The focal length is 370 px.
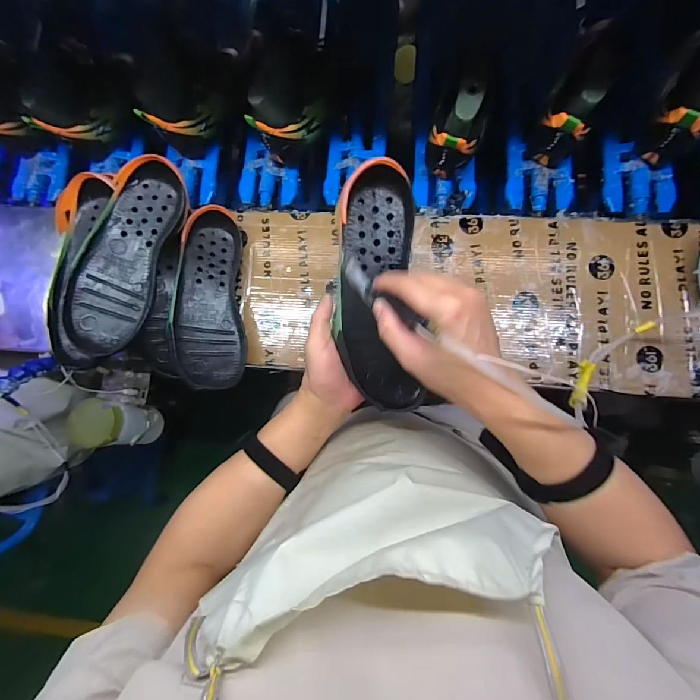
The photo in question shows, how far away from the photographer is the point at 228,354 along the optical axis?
512 millimetres

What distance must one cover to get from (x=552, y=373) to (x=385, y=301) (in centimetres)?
29.9

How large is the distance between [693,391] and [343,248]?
48.1 cm

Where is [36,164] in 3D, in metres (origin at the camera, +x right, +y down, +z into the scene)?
(-0.554, -0.328, 0.663)

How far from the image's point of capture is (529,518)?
297mm

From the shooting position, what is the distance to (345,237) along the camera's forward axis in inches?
15.46

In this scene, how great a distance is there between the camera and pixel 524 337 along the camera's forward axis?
1.664ft

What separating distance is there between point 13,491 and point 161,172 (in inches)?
26.25

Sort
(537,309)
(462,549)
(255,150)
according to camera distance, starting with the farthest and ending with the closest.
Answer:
(255,150) > (537,309) > (462,549)

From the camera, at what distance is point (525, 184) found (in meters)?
0.575

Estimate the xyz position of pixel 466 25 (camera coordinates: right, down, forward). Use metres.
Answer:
(0.210, -0.586, 0.677)

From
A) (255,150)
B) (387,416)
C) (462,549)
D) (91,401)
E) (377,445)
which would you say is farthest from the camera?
(255,150)

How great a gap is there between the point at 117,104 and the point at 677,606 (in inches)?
35.20

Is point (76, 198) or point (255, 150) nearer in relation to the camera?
point (76, 198)

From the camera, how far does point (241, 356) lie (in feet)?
1.686

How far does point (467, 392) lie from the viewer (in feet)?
0.992

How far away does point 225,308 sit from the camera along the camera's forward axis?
20.68 inches

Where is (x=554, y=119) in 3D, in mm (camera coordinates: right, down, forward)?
(271, -306, 497)

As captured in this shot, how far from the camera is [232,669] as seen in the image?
20.2cm

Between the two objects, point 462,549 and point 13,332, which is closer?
point 462,549

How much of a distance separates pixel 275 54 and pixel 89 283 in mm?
390

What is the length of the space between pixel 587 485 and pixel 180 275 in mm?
515

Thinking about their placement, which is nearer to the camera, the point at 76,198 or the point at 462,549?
the point at 462,549
